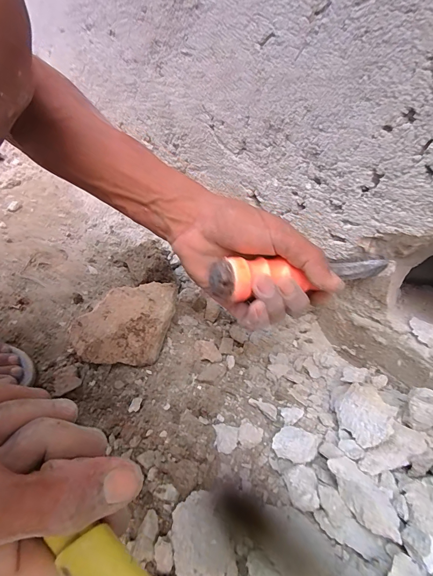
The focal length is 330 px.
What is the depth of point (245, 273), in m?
0.271
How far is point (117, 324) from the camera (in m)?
0.355
